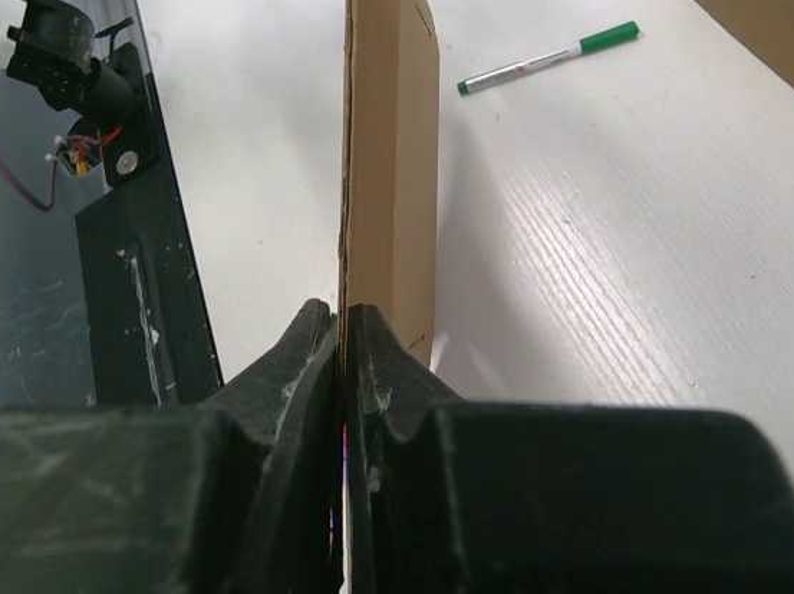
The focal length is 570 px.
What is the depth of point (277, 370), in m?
0.094
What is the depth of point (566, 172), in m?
0.417
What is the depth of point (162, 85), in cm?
65.5
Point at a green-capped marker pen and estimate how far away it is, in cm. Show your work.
Position in the image: (623, 33)
Opposite edges: (458, 89), (637, 28)
Apparent size = √((637 − 458)² + (89 − 28)²) = 189 px
Real size ≈ 14.1 cm
Distance = focal length × real size ÷ apparent size = 570 × 14.1 ÷ 189 = 42.5 cm
